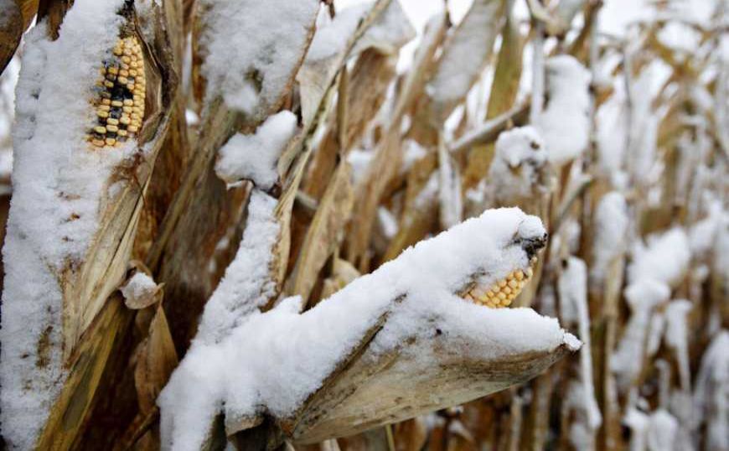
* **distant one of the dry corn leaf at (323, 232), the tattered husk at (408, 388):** The dry corn leaf
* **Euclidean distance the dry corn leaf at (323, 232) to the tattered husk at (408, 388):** 8 in
